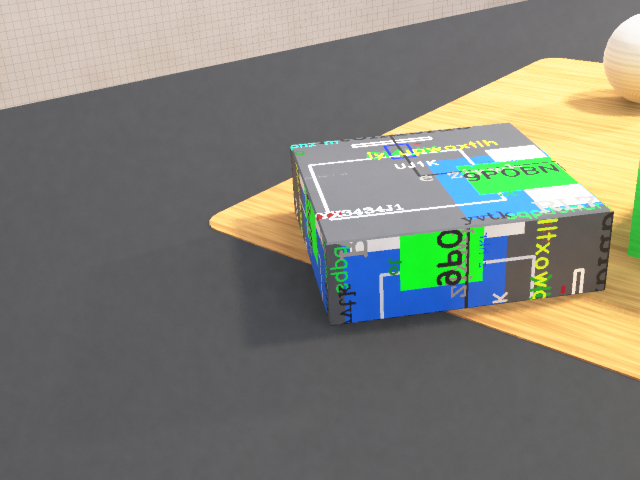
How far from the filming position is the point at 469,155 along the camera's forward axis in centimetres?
42.5

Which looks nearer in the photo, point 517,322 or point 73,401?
point 73,401

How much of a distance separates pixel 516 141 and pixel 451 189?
0.075 metres

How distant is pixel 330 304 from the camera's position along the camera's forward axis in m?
0.356

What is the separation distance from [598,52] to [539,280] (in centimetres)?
46.6

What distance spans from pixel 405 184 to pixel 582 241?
86 millimetres

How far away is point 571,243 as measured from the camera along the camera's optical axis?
1.187ft

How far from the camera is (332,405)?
31.3 cm

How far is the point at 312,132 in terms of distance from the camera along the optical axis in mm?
601

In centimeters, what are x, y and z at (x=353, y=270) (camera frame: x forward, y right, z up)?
(35.1, 1.4, -1.3)

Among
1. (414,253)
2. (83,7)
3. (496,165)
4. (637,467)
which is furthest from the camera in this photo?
(83,7)

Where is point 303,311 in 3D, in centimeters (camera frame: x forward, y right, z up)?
(37.6, -0.8, -3.3)

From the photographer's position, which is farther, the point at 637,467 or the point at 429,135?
the point at 429,135

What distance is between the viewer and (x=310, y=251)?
16.16 inches

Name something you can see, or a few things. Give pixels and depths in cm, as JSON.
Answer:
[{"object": "box", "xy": [444, 222], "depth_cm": 35.5}]

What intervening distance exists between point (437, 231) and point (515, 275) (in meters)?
0.044

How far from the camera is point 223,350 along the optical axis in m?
0.351

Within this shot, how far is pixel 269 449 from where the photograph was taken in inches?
11.51
